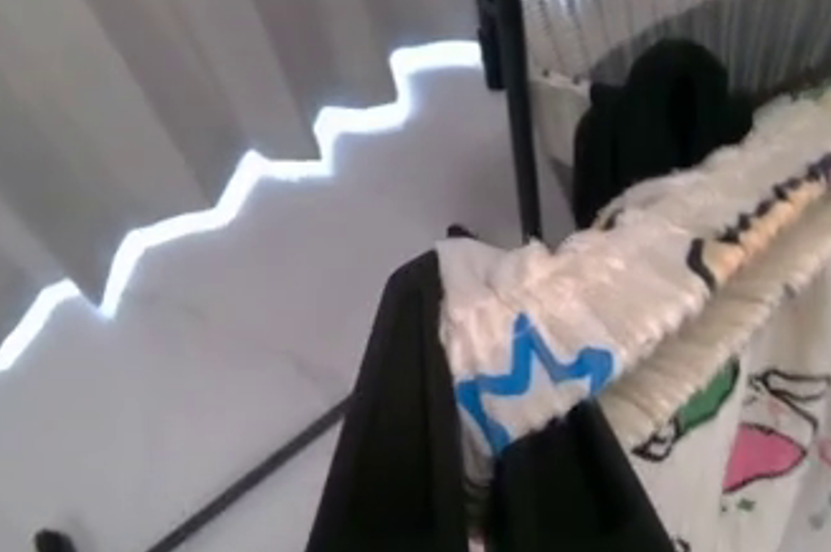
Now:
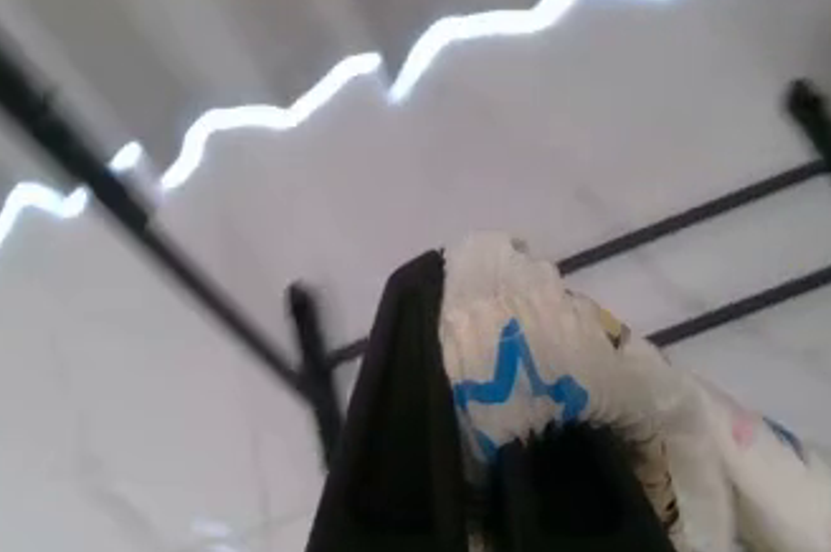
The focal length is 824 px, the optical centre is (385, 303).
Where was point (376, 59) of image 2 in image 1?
[73, 286]
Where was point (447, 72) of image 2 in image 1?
[150, 279]
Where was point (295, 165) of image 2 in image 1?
[16, 408]
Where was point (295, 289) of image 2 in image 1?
[45, 537]
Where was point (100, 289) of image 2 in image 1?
out of view
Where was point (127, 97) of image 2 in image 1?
out of view
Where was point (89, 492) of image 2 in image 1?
out of view
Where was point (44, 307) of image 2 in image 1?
out of view
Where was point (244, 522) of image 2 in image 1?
out of view
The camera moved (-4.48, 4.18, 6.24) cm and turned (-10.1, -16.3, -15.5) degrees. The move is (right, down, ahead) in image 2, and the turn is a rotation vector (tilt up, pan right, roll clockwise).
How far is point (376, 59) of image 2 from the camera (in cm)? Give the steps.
Same point in image 1: (73, 286)
Lens distortion: small
Corrected for the turn = (73, 286) rotated by (10.1, 16.3, 15.5) degrees = (349, 95)
Parallax in y = 95 - 59 = 36 px
Pixels from centre = 95 - 303 = -208 px
Depth = (focal length × move down - pixels from centre × move ahead) / parallax = (824 × 4.18 - (-208) × 6.24) / 36 = (3444.32 - (-1297.92)) / 36 = 4742.24 / 36 = 131.7 cm
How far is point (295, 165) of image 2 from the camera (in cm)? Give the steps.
Same point in image 1: (16, 408)
Lens distortion: small
Corrected for the turn = (16, 408) rotated by (10.1, 16.3, 15.5) degrees = (275, 196)
Parallax in y = 196 - 165 = 31 px
Pixels from centre = 196 - 303 = -107 px
Depth = (focal length × move down - pixels from centre × move ahead) / parallax = (824 × 4.18 - (-107) × 6.24) / 31 = (3444.32 - (-667.68)) / 31 = 4112 / 31 = 132.6 cm
